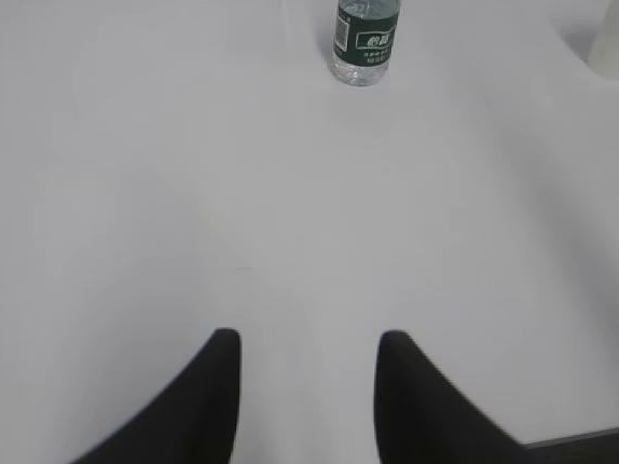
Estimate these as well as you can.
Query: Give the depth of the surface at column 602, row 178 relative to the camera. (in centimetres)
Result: about 48.0 cm
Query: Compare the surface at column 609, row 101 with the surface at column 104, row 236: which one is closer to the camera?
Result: the surface at column 104, row 236
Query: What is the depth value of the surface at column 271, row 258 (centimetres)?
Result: about 40.9 cm
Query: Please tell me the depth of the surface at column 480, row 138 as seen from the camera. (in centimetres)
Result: about 50.9 cm
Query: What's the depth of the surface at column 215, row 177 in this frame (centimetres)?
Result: about 46.0 cm
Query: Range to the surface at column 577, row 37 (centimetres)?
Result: about 62.9 cm
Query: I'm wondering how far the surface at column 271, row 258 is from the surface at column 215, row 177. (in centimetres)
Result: about 10.0 cm
